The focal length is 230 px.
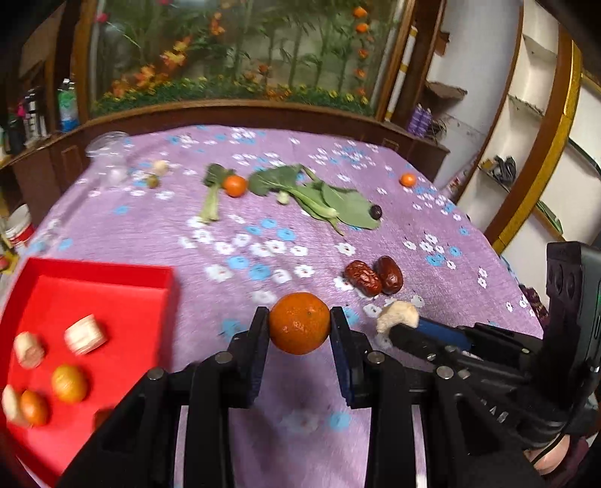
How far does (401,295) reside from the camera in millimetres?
250

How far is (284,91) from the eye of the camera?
1044 millimetres

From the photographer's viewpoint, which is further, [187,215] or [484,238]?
[484,238]

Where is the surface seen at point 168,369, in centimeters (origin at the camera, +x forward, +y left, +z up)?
(13.9, 10.0, -8.9)

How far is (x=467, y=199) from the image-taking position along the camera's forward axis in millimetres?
1143

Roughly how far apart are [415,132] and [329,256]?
1.458m

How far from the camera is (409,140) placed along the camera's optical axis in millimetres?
1240

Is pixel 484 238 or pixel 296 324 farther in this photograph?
pixel 484 238

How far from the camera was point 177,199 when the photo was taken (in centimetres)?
29.7

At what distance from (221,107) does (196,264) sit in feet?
3.562

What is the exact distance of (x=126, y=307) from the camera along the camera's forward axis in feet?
0.556

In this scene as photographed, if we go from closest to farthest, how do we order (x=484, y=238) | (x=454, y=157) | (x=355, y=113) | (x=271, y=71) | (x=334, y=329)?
(x=334, y=329) → (x=484, y=238) → (x=271, y=71) → (x=355, y=113) → (x=454, y=157)

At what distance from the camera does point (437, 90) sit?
1.060 metres

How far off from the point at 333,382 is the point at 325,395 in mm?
13

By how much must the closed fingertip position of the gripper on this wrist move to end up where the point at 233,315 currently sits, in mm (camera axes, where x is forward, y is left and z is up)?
(64, 58, -21)

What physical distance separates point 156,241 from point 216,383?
23.0 centimetres

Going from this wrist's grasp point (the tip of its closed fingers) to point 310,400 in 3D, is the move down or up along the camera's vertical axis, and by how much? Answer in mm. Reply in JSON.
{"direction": "down", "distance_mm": 80}

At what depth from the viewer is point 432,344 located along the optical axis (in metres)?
0.122

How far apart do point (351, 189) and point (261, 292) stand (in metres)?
0.261

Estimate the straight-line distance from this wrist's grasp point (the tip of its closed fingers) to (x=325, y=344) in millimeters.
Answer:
78

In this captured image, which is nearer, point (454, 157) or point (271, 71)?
point (271, 71)

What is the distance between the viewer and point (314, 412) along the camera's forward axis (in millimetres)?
147

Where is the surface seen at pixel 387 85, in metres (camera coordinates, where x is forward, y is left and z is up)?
(1.078, -0.543, 1.037)

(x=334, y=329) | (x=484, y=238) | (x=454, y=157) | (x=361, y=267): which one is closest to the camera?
(x=334, y=329)

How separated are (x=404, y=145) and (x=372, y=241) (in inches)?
51.92

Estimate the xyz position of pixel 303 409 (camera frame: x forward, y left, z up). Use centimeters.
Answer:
(14.7, -0.3, -11.9)

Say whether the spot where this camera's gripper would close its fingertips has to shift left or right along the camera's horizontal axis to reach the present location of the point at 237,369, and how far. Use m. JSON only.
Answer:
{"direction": "left", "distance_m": 0.022}
